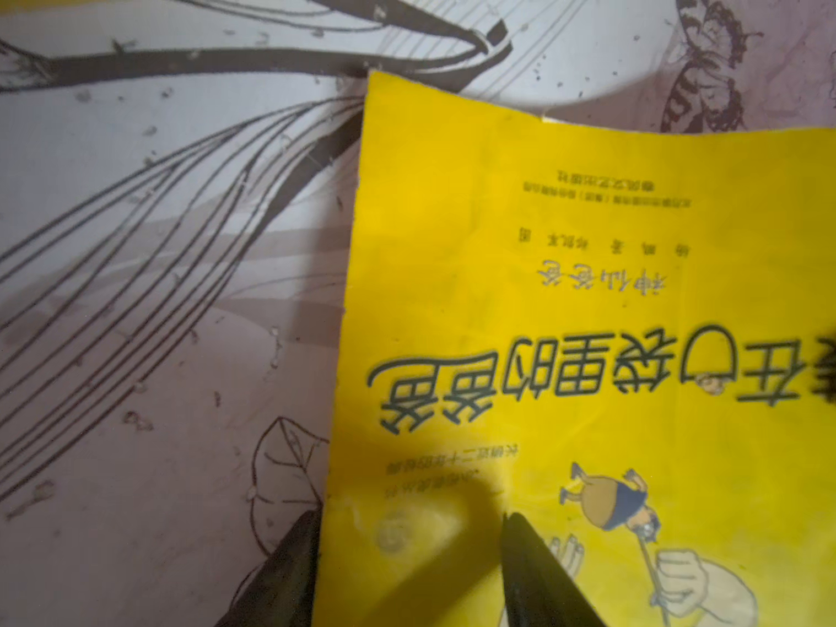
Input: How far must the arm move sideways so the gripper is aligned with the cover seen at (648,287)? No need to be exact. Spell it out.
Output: seven centimetres right
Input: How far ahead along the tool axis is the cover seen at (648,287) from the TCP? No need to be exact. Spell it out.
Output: three centimetres
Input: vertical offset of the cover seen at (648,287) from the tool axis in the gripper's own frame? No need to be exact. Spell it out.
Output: five centimetres up
